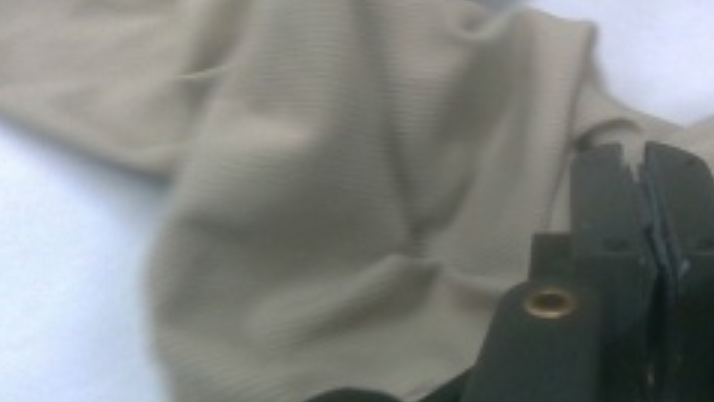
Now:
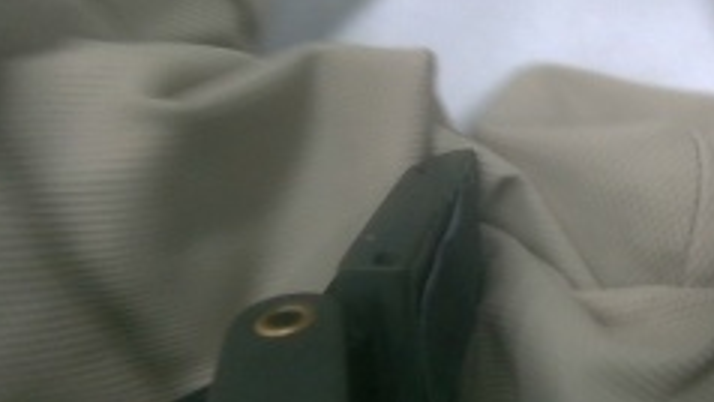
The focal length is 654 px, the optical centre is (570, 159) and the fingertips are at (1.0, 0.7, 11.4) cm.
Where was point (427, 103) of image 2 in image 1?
[584, 65]
